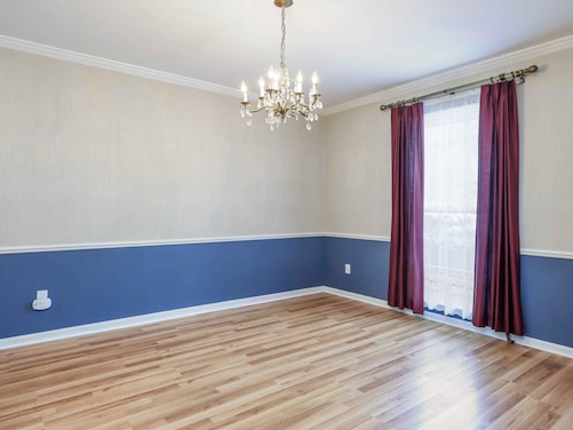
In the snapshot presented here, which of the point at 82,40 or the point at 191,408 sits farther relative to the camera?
the point at 82,40

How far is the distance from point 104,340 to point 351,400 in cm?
239

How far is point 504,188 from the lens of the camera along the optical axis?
349 cm

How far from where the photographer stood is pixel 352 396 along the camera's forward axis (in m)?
2.48

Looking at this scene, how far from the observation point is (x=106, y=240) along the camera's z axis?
12.1 ft

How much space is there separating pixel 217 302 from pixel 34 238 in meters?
2.07

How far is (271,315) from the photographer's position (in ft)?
14.1

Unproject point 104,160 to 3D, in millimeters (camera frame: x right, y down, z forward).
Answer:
(-1875, -561, 3664)

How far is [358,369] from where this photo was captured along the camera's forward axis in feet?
9.47

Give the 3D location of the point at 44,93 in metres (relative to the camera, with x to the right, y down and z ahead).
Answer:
(-2.28, -1.15, 3.32)

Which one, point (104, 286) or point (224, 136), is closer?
point (104, 286)

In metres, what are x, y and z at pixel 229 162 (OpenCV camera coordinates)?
(-0.73, -0.66, 4.56)

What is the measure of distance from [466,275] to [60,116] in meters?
4.38

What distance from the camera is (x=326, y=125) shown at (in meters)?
5.51

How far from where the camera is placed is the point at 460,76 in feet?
12.8

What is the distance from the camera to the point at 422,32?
3053mm

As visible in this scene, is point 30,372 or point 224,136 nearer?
point 30,372

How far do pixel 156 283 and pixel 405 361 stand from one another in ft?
8.72

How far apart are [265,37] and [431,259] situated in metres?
2.94

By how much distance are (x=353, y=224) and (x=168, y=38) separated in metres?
3.28

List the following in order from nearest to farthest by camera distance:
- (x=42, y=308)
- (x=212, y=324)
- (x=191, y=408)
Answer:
1. (x=191, y=408)
2. (x=42, y=308)
3. (x=212, y=324)

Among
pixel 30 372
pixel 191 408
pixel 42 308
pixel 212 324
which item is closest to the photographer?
pixel 191 408

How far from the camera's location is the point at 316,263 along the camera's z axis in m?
5.48
